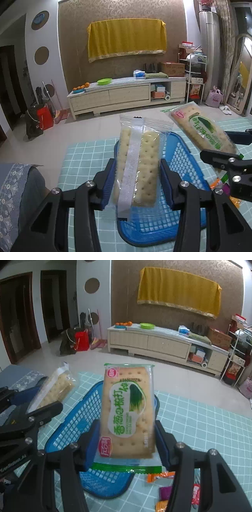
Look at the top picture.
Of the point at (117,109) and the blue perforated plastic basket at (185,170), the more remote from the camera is the point at (117,109).
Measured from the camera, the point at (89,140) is 1.23 m away.
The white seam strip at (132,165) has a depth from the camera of 0.11 m.
